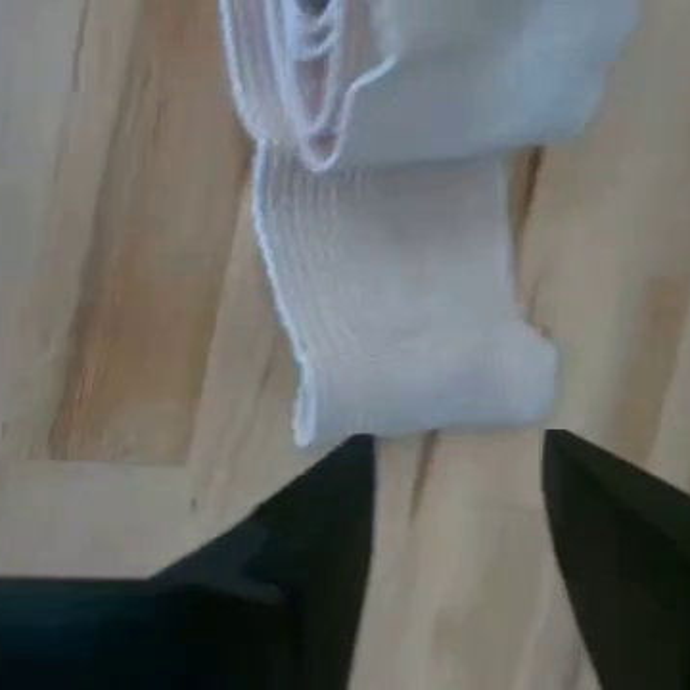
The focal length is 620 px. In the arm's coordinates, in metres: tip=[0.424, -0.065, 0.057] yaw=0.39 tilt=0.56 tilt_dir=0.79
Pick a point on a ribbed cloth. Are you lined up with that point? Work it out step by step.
Ribbed cloth: at (407, 363)
Where the gripper would land: (319, 391)
Gap right in the picture ≈ 0.026 m
Gap up in the picture ≈ 0.006 m
Picture right, in the arm's axes = (cos(yaw), sin(yaw)) = (cos(0.39), sin(0.39)) = (0.925, 0.380)
Picture up, in the arm's axes = (-sin(yaw), cos(yaw)) = (-0.380, 0.925)
Move = gap right * picture right + gap up * picture up = 0.026 * (0.925, 0.380) + 0.006 * (-0.380, 0.925) = (0.022, 0.015) m
Goal = tip + move = (0.424, -0.065) + (0.022, 0.015) = (0.446, -0.050) m
Length of the move = sqrt(0.022^2 + 0.015^2) = 0.027 m
Lined up (within 0.02 m)? 0.027 >= 0.02, so no
